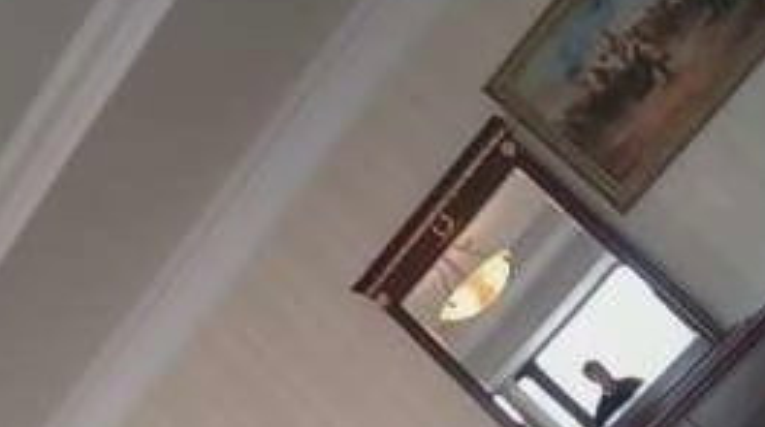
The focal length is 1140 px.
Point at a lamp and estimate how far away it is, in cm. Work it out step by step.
Pixel: (487, 280)
Endpoints: (446, 322), (510, 258)
Apparent size = √((510 - 446)² + (322 - 258)²) = 91 px
Actual size ≈ 29.4 cm
Depth = focal length · actual size / apparent size = 1140 · 29.4 / 91 = 368.3 cm
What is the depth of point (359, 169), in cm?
385.6
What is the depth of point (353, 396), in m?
3.98
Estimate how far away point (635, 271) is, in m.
3.50
